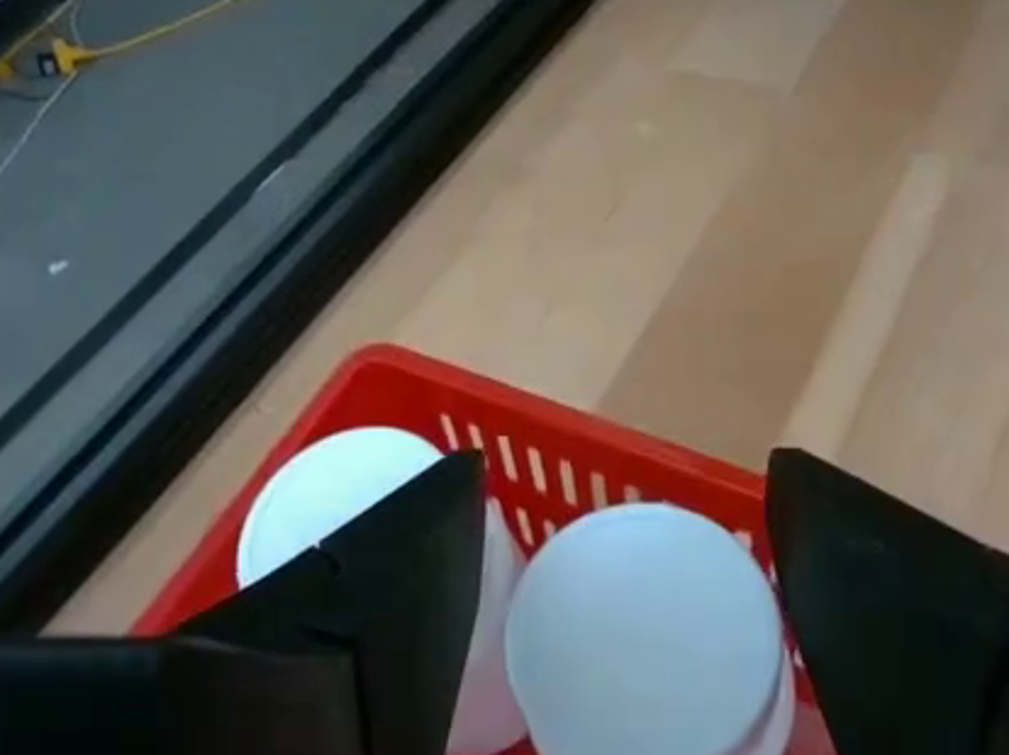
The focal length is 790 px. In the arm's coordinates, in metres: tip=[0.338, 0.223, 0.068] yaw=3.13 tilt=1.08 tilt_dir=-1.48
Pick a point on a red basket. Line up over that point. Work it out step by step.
Red basket: pixel (573, 466)
Going straight down, the gripper lands at: (628, 494)
Offset right in the picture: about -0.011 m
Offset up in the picture: about 0.020 m
Picture right, in the arm's axes = (cos(yaw), sin(yaw)) = (cos(3.13), sin(3.13)) = (-1.000, 0.012)
Picture up, in the arm's axes = (-sin(yaw), cos(yaw)) = (-0.012, -1.000)
Move = offset right * picture right + offset up * picture up = -0.011 * (-1.000, 0.012) + 0.020 * (-0.012, -1.000) = (0.011, -0.020) m
New position = tip + move = (0.338, 0.223) + (0.011, -0.020) = (0.349, 0.203) m
Length of the move = sqrt(0.011^2 + (-0.020)^2) = 0.023 m
Already lined up (within 0.02 m)? 0.023 >= 0.02, so no
